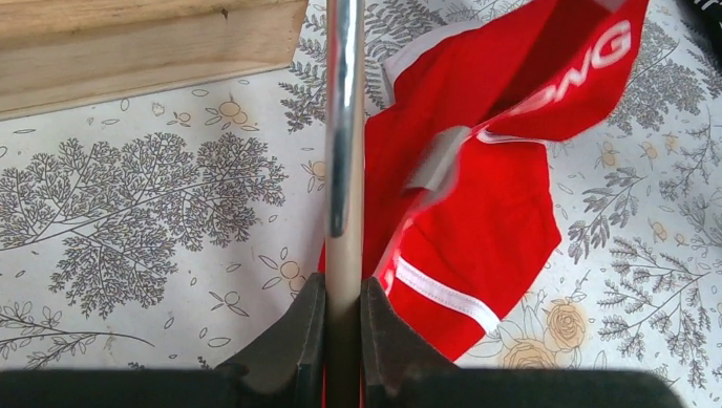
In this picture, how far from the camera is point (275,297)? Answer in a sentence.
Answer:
The distance between the lens and point (275,297) is 21.8 centimeters.
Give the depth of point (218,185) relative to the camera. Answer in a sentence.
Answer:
Looking through the camera, point (218,185) is about 23.1 centimeters away.
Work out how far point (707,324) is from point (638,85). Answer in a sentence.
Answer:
From point (707,324) to point (638,85) it is 19.8 centimeters.
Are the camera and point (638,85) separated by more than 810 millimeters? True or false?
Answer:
false
